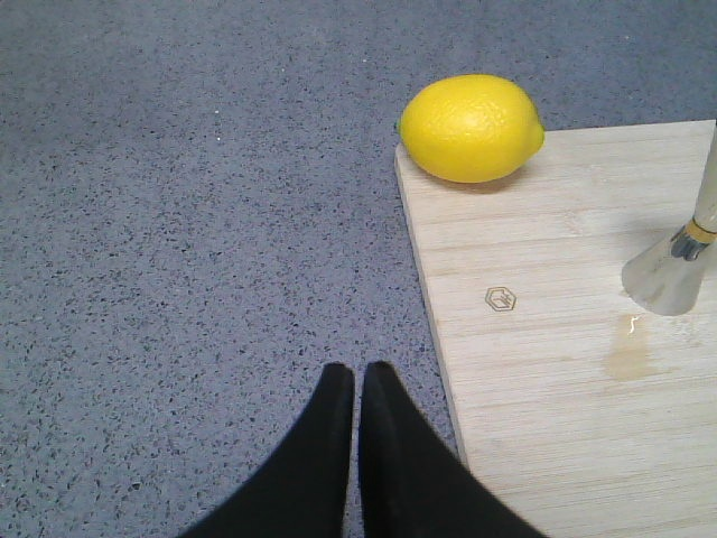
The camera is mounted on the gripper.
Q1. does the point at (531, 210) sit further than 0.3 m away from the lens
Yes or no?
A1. Yes

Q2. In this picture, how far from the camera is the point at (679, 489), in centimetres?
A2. The camera sees the point at (679, 489) at a depth of 25.2 cm.

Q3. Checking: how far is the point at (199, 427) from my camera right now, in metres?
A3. From the viewpoint of this photo, the point at (199, 427) is 0.287 m away.

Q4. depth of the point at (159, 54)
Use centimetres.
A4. In camera coordinates, the point at (159, 54) has a depth of 49.4 cm.

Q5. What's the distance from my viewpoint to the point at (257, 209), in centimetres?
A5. Along the camera's viewing axis, the point at (257, 209) is 38.1 cm out.

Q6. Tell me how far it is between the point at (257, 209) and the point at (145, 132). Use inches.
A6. The real-world distance between the point at (257, 209) and the point at (145, 132) is approximately 4.8 in.

